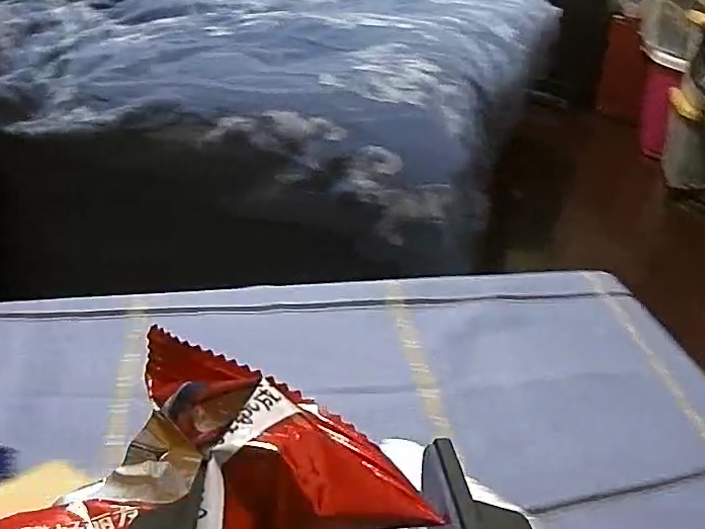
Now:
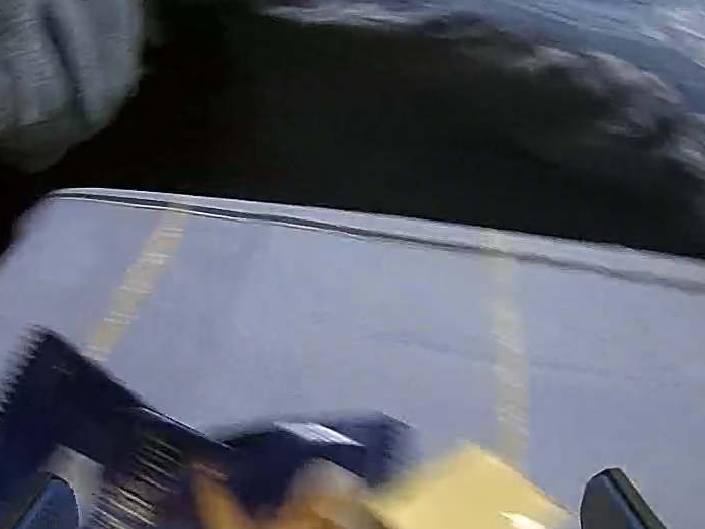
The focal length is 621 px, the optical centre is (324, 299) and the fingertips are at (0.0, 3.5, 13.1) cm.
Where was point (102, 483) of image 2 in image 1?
out of view
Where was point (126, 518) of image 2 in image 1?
out of view
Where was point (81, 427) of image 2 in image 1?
out of view
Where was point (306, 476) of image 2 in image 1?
out of view
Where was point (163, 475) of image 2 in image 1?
out of view
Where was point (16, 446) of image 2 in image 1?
out of view
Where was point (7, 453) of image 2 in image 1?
out of view
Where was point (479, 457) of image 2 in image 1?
[54, 465]
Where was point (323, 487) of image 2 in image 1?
out of view
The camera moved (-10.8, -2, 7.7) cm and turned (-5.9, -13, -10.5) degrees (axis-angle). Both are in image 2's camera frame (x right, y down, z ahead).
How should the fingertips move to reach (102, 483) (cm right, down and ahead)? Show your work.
Match in image 1: out of view, so can't triangulate
Depth ≈ 17.3 cm
Right of the camera ≈ -6.7 cm
Down from the camera ≈ 5.6 cm
From the fingertips = (right, down, depth) - fingertips = (-6.7, 5.6, 17.3) - (0.0, 3.5, 13.1) = (-6.7, 2.1, 4.2) cm
Between the fingers? no
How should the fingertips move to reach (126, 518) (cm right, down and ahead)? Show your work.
Match in image 1: out of view, so can't triangulate
Depth ≈ 16.7 cm
Right of the camera ≈ -5.8 cm
Down from the camera ≈ 6.4 cm
From the fingertips = (right, down, depth) - fingertips = (-5.8, 6.4, 16.7) - (0.0, 3.5, 13.1) = (-5.8, 2.9, 3.6) cm
Between the fingers? no
